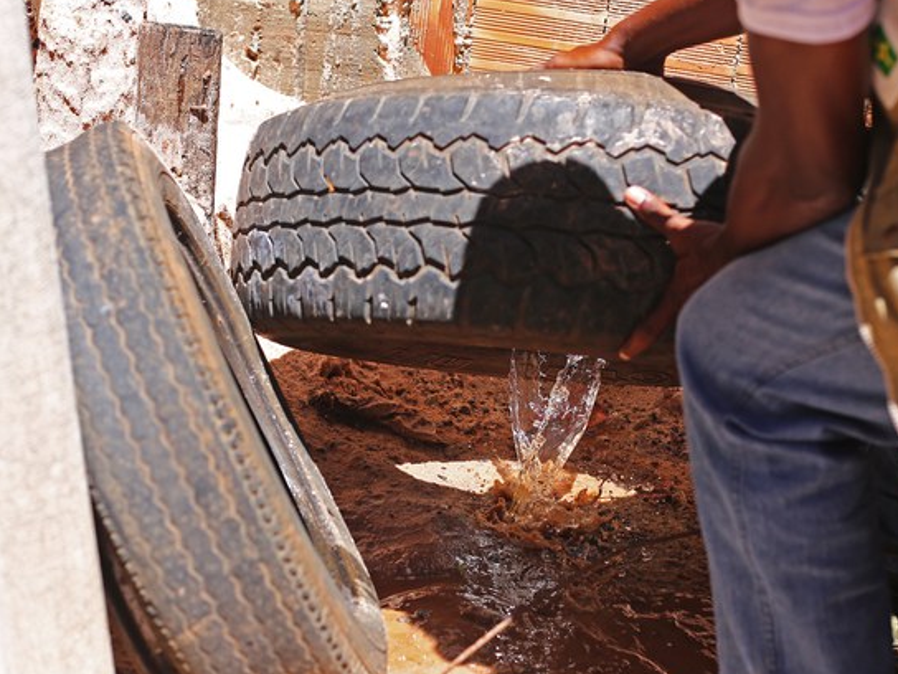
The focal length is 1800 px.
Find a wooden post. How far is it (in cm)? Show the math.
Pixel: (182, 101)
Endpoints: (170, 25), (208, 215)
Apparent span = √((208 - 170)² + (215 - 25)²) = 194 px
Actual span ≈ 26.2 cm
Distance from the camera = focal length · actual span / apparent span = 1800 · 26.2 / 194 = 243.1 cm
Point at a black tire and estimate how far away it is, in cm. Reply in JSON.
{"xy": [205, 471], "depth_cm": 153.1}
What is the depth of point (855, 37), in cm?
135.0
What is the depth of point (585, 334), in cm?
173.7
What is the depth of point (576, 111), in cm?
172.2
